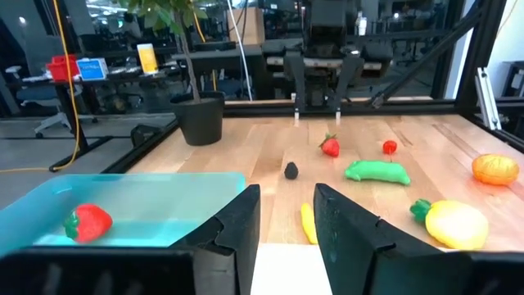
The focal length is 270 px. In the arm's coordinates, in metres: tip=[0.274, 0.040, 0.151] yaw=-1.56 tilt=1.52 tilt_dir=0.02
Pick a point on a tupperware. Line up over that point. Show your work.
Tupperware: at (123, 209)
Spot straight below the gripper: below the picture
Error right in the picture ≈ -0.212 m
Error up in the picture ≈ 0.203 m
Picture right, in the arm's axes = (cos(yaw), sin(yaw)) = (cos(-1.56), sin(-1.56)) = (0.011, -1.000)
Picture up, in the arm's axes = (-sin(yaw), cos(yaw)) = (1.000, 0.011)
Move = error right × picture right + error up × picture up = -0.212 × (0.011, -1.000) + 0.203 × (1.000, 0.011) = (0.201, 0.214) m
Target = tip + move = (0.274, 0.040) + (0.201, 0.214) = (0.475, 0.254) m
Length of the move = √(0.201² + 0.214²) = 0.294 m
Lined up before the move (within 0.02 m)? 0.294 ≥ 0.02, so no
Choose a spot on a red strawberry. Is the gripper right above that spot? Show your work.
Red strawberry: at (330, 146)
Spot straight below the gripper: below the picture
Error right in the picture ≈ 0.104 m
Error up in the picture ≈ 0.370 m
Picture right, in the arm's axes = (cos(yaw), sin(yaw)) = (cos(-1.56), sin(-1.56)) = (0.011, -1.000)
Picture up, in the arm's axes = (-sin(yaw), cos(yaw)) = (1.000, 0.011)
Move = error right × picture right + error up × picture up = 0.104 × (0.011, -1.000) + 0.370 × (1.000, 0.011) = (0.371, -0.100) m
Target = tip + move = (0.274, 0.040) + (0.371, -0.100) = (0.645, -0.060) m
Length of the move = √(0.371² + (-0.100)²) = 0.384 m
Lined up (within 0.02 m)? 0.384 ≥ 0.02, so no
